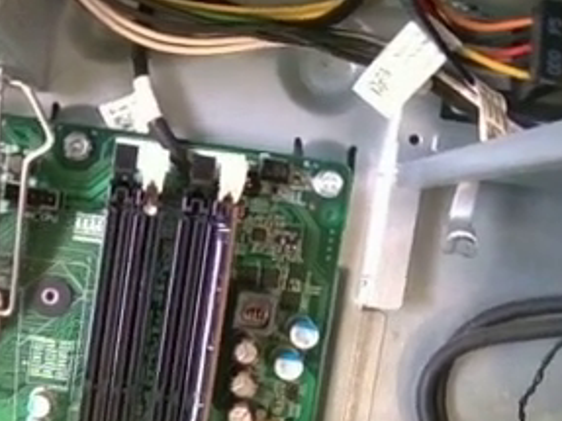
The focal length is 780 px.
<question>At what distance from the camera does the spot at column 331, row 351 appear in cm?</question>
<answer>about 23.7 centimetres</answer>
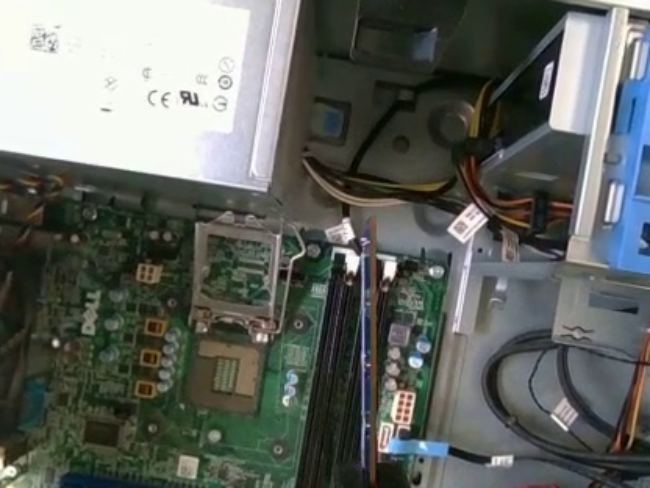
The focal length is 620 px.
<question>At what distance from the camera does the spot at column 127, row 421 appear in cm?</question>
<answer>about 35.6 centimetres</answer>
